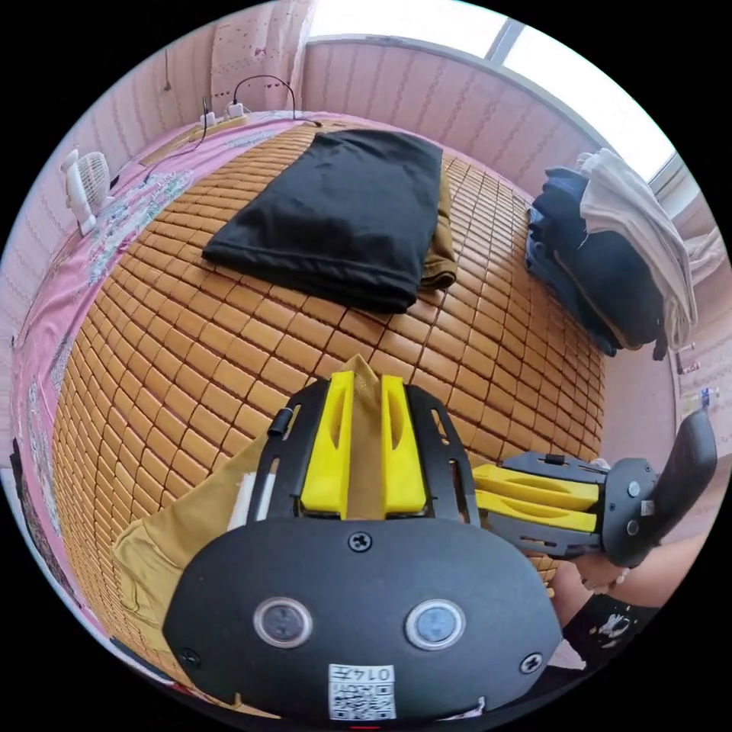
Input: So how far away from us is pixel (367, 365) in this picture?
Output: About 224 millimetres.
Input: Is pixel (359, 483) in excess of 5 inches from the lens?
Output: Yes.
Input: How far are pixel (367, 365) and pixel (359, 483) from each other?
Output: About 127 millimetres.
